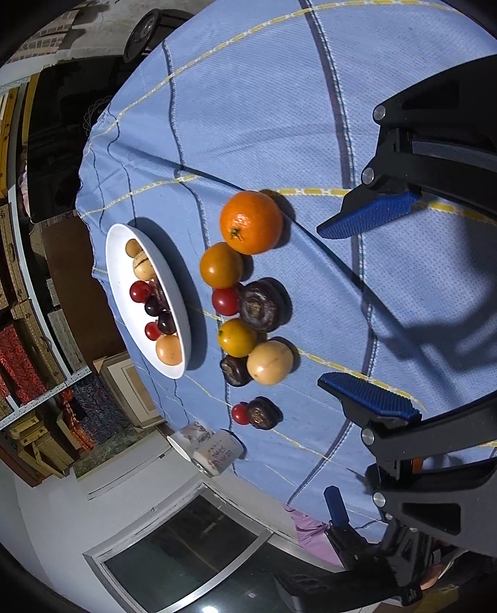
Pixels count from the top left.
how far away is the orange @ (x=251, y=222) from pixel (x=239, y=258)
approximately 5.3 cm
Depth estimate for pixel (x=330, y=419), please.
approximately 21.7 cm
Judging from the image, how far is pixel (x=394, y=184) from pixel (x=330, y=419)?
approximately 22.3 cm
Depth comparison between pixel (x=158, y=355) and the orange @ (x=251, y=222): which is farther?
pixel (x=158, y=355)
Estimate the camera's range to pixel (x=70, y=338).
approximately 104.6 cm
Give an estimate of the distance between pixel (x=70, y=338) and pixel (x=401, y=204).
approximately 154.7 cm
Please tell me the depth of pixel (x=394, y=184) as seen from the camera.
approximately 6.3 cm
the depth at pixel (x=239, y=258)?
approximately 19.0 cm
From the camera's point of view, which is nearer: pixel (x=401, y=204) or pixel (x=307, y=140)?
pixel (x=401, y=204)
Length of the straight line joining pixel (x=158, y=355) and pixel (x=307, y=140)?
approximately 30.3 cm
